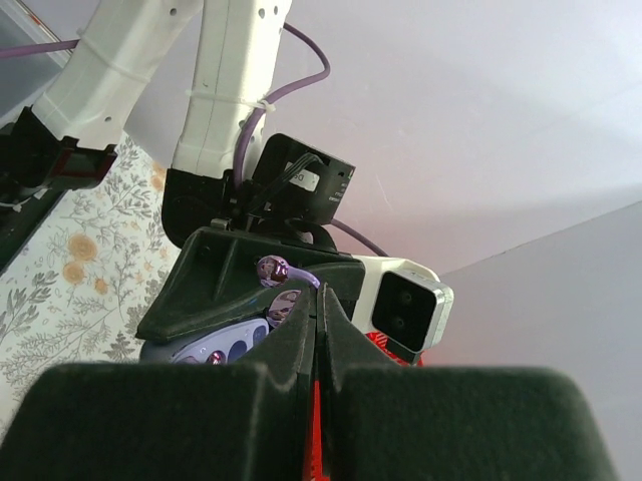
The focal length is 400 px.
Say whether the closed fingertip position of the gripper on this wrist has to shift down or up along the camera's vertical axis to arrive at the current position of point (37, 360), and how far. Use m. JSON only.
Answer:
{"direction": "down", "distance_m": 0.103}

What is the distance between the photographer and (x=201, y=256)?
0.701 feet

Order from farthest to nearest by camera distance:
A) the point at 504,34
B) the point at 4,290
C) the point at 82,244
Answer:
1. the point at 504,34
2. the point at 82,244
3. the point at 4,290

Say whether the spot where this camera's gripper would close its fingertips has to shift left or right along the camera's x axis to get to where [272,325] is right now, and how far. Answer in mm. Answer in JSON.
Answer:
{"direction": "left", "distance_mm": 23}

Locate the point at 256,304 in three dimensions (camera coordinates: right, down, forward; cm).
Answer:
(-3.1, 2.8, 18.8)

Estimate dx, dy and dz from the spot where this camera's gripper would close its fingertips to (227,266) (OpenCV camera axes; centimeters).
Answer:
(-4.6, -0.8, 5.1)

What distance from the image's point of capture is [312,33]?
2.075 ft

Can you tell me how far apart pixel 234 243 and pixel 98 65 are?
0.853 ft

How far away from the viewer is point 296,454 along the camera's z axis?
6.2 cm

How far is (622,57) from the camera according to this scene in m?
0.66

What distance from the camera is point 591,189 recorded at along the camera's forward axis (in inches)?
33.80

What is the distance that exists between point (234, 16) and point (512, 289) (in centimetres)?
85.0

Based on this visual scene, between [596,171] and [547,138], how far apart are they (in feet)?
0.52

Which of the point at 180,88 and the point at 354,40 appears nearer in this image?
the point at 354,40

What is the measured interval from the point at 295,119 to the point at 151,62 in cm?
38.5

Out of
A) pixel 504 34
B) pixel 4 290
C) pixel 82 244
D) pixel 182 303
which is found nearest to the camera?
pixel 182 303

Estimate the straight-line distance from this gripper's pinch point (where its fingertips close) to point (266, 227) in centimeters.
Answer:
16.7

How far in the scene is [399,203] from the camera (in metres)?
0.87

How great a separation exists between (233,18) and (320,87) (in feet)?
1.35

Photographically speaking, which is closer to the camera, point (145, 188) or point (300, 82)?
point (300, 82)

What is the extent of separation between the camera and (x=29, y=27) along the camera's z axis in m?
0.58

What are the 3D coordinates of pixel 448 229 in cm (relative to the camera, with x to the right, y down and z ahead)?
(30.1, -3.5, 92.8)

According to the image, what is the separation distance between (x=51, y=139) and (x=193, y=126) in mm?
157

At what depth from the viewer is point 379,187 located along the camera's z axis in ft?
2.75

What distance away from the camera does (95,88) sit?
356 millimetres

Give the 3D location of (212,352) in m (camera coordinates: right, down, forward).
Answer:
(-0.046, 0.045, 0.165)

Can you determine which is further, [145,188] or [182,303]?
[145,188]
